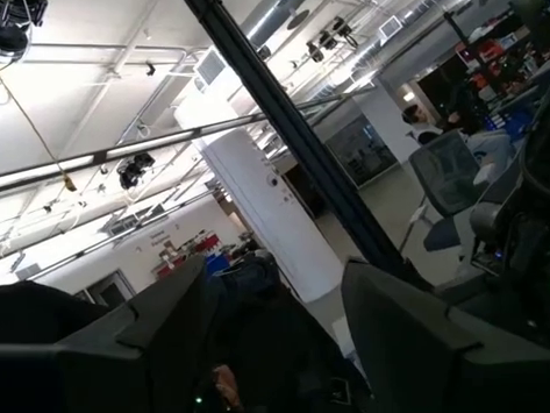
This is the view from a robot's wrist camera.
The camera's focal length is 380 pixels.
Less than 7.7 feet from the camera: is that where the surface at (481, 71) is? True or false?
false
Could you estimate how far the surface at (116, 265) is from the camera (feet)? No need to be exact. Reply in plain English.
15 feet or so.
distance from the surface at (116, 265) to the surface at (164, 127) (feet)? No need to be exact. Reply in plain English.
6 feet
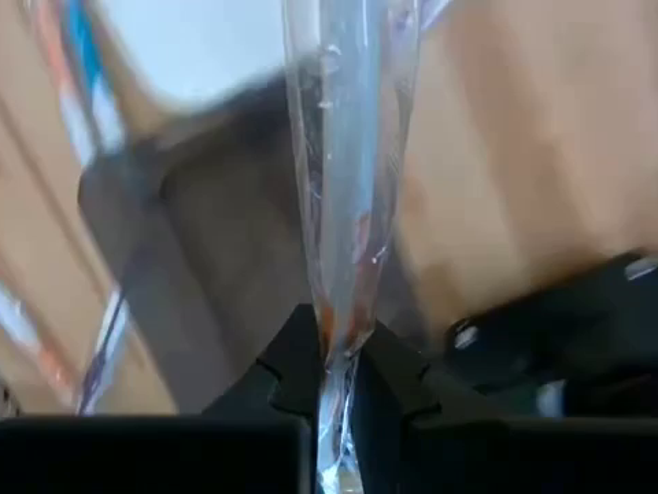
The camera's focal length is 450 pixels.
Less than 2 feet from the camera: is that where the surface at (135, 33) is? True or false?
true
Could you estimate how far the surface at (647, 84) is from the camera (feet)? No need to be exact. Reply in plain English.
1 foot or so.
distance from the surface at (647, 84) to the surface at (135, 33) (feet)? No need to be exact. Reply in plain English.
1 foot
